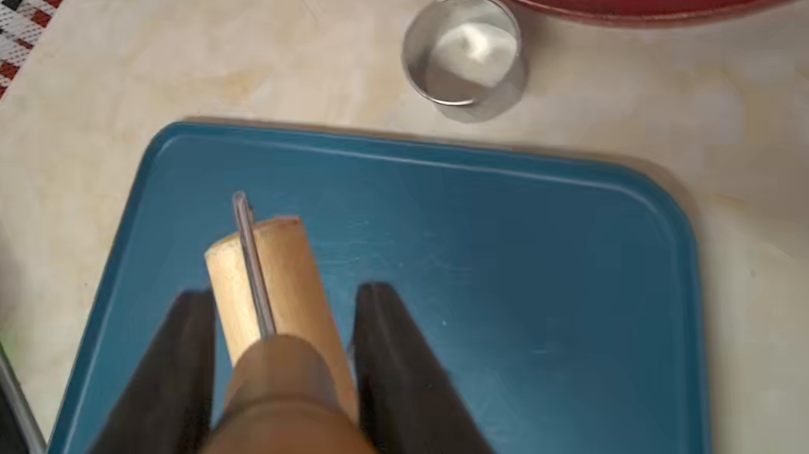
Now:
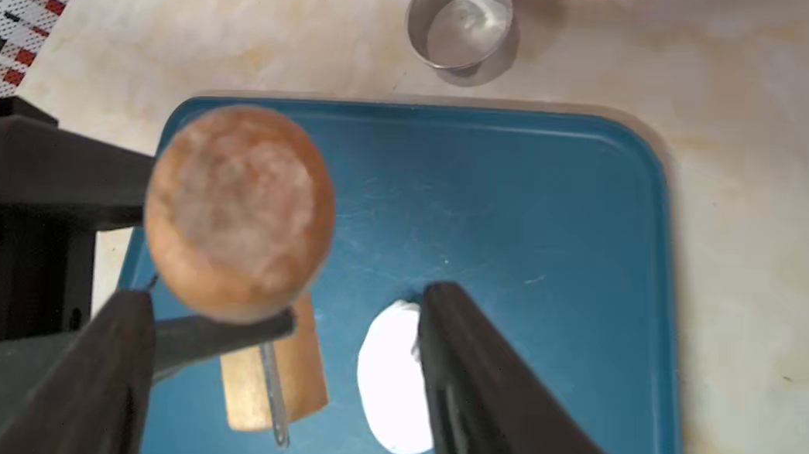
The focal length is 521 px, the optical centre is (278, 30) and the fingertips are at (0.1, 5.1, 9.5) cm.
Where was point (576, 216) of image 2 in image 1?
[591, 278]
